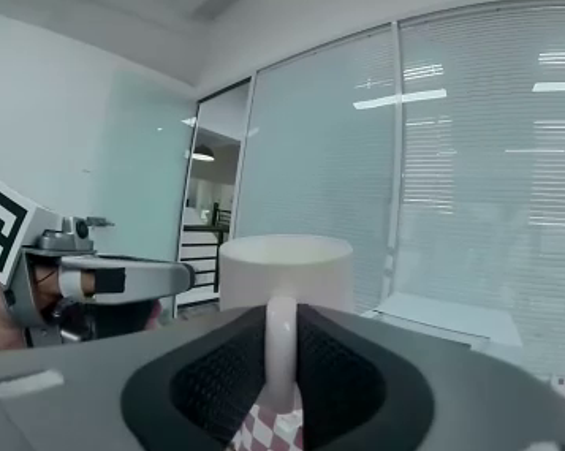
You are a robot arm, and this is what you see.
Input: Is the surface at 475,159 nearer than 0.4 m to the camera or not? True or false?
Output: False
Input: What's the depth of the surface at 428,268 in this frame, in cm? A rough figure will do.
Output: 118 cm
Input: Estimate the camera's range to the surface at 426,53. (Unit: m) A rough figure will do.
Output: 1.12 m
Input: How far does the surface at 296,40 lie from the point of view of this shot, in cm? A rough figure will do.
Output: 180 cm
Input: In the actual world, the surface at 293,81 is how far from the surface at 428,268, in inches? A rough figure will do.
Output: 69 in
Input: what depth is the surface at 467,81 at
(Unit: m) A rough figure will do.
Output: 0.99 m
